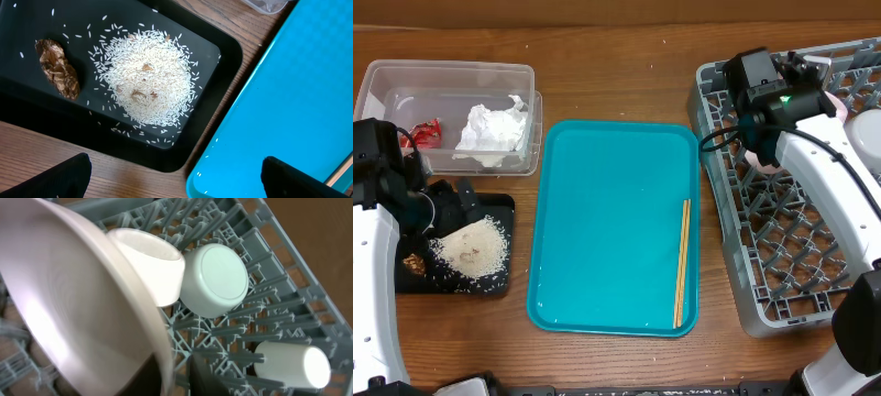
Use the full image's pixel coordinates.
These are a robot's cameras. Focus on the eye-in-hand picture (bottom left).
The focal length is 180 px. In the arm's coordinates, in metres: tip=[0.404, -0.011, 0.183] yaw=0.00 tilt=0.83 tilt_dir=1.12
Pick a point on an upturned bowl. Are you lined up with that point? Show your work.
Upturned bowl: pixel (220, 277)
Going straight down, the gripper lands at: (120, 354)
Offset right in the picture ~ 0.111 m
Offset up in the picture ~ 0.103 m
Picture right, in the arm's axes = (cos(yaw), sin(yaw)) = (cos(0.00), sin(0.00)) = (1.000, 0.000)
Picture up, in the arm's axes = (-sin(yaw), cos(yaw)) = (0.000, 1.000)
Move = offset right * picture right + offset up * picture up = 0.111 * (1.000, 0.000) + 0.103 * (0.000, 1.000) = (0.111, 0.103) m
New position = tip + move = (0.404, -0.011) + (0.111, 0.103) = (0.515, 0.092) m
Distance to move = sqrt(0.111**2 + 0.103**2) = 0.151 m
Lined up (within 0.02 m)? 0.151 >= 0.02, so no
